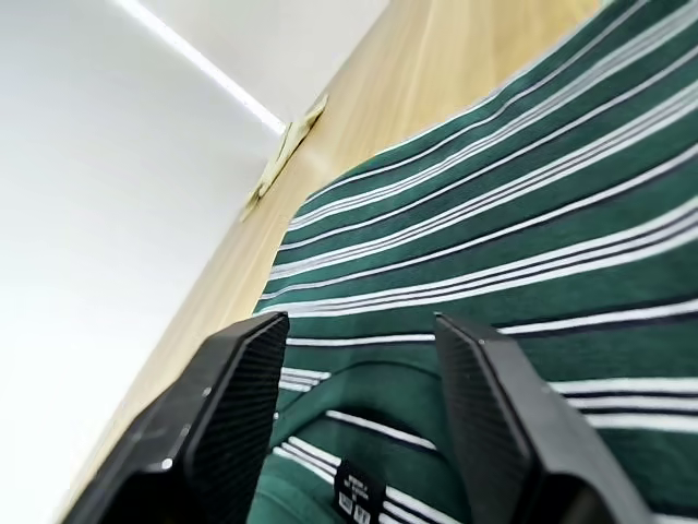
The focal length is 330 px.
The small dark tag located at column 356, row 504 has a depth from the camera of 111 mm.
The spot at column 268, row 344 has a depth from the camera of 83 mm.
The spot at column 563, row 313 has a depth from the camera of 96 mm.
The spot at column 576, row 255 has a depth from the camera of 101 mm.
